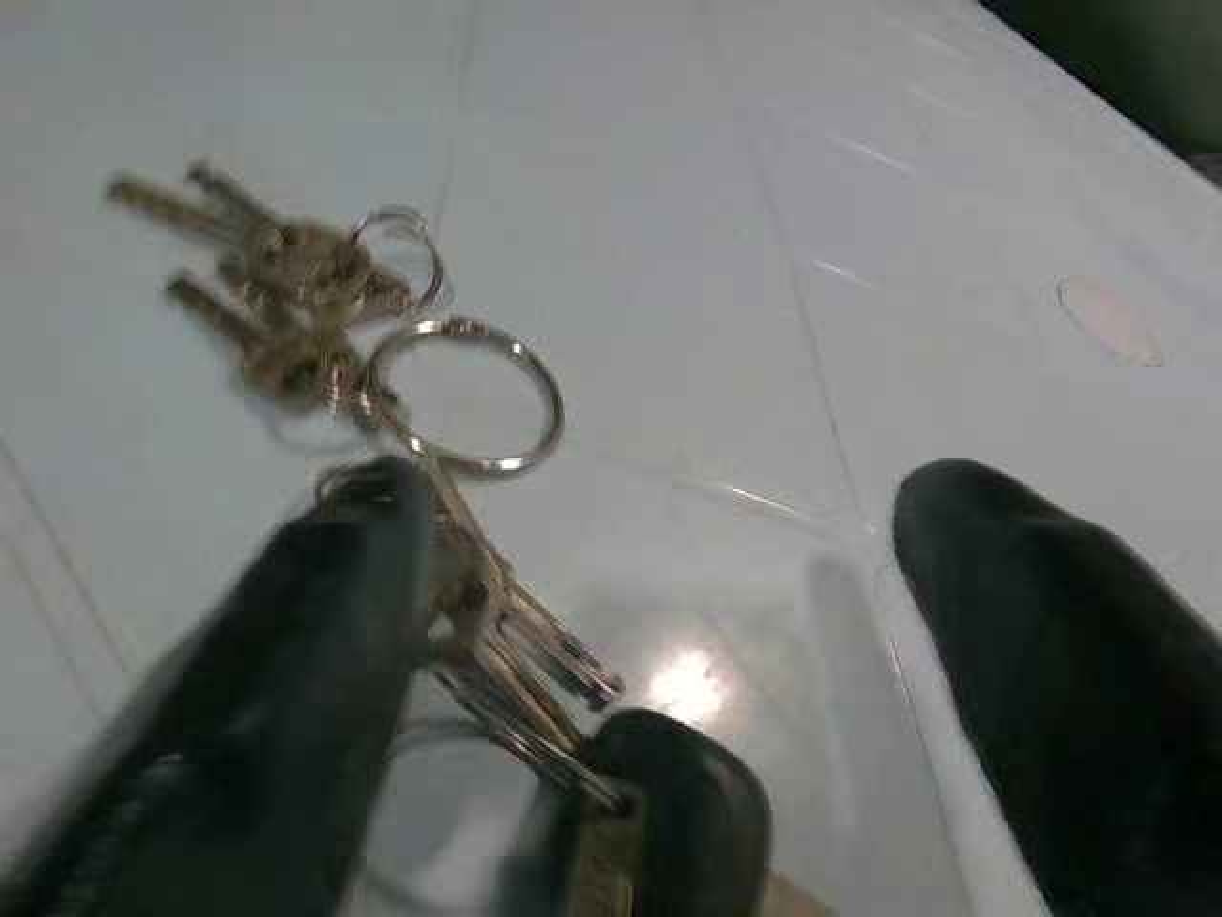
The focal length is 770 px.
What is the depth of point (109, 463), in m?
0.116
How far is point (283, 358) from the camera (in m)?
0.138
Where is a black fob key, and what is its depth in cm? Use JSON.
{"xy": [684, 849], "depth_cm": 9.8}
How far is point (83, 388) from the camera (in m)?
0.122
